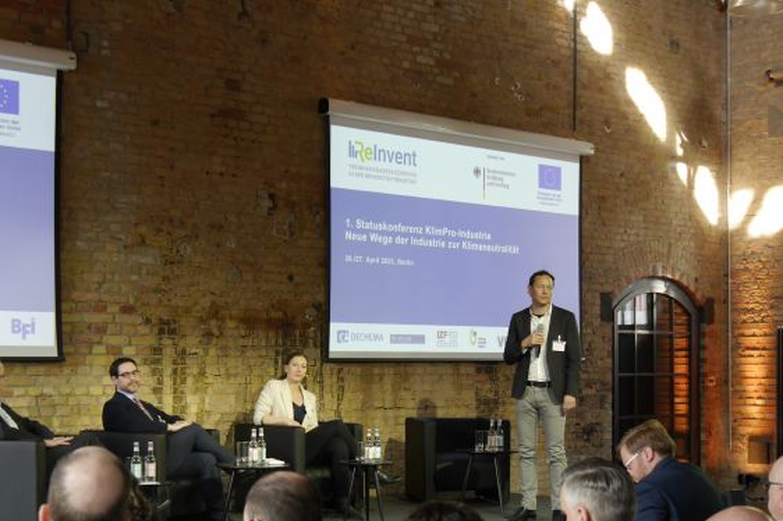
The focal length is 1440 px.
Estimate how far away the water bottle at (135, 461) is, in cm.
822.0
